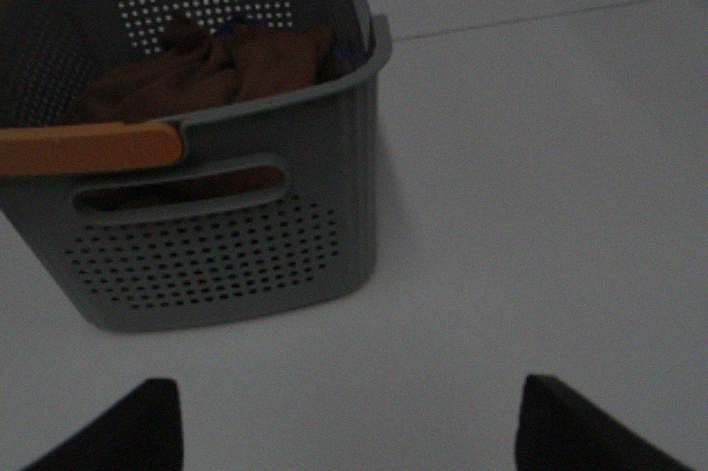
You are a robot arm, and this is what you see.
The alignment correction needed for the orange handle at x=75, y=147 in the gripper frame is 14 centimetres left and 2 centimetres up.
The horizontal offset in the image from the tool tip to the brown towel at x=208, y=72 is 11 centimetres left.
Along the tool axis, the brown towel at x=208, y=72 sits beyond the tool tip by 42 centimetres.
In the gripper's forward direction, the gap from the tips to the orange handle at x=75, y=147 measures 20 centimetres.
